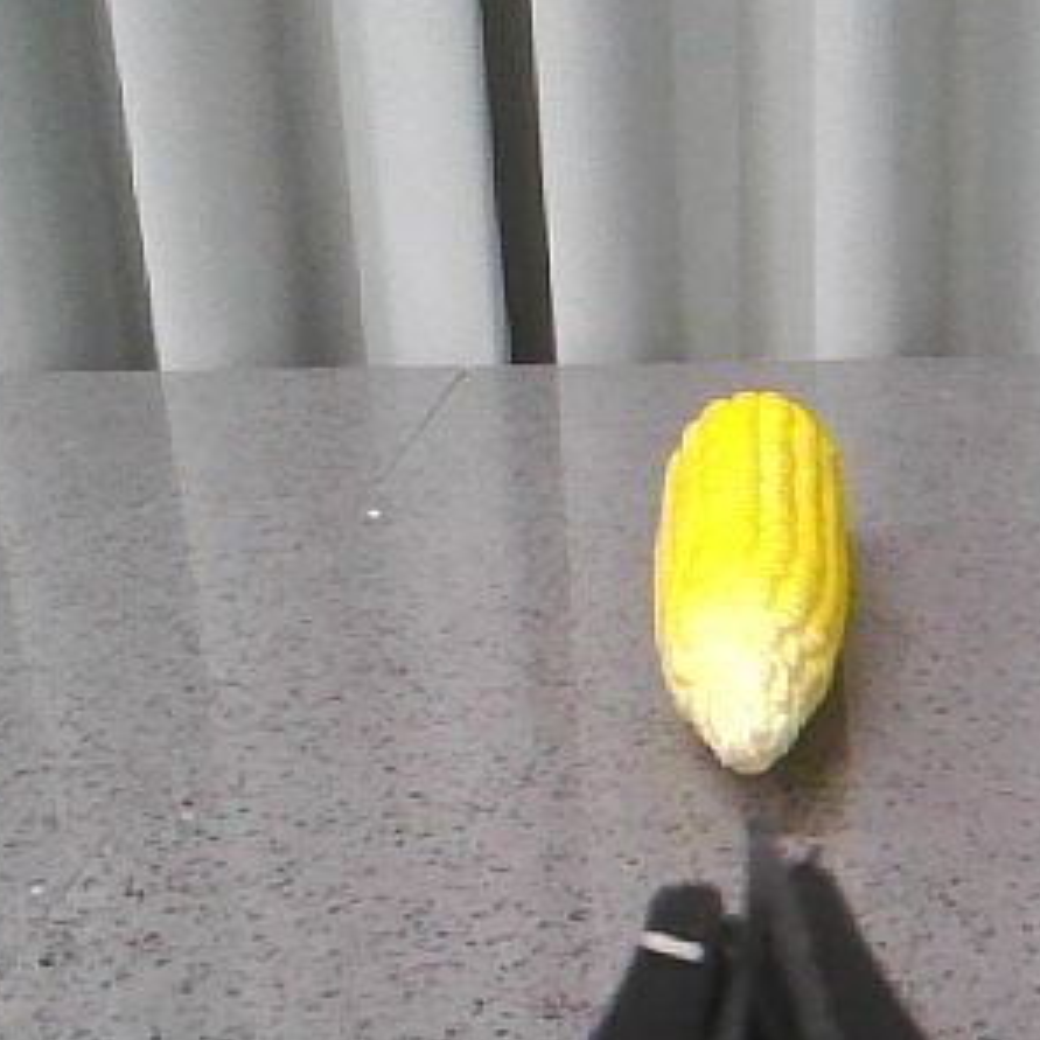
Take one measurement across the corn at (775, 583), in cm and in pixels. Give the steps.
Actual span ~ 4.8 cm
Opposite edges: (653, 583), (856, 583)
Apparent span = 856 - 653 = 203 px
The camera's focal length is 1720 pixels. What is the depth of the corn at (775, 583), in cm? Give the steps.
Depth = focal length * actual span / apparent span = 1720 * 4.8 / 203 = 40.7 cm
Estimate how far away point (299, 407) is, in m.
0.697
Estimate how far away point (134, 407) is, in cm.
70.5
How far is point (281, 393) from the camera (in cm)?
71.7
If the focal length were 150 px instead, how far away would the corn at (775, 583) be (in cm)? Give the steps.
Depth = focal length * actual span / apparent span = 150 * 4.8 / 203 = 3.5 cm
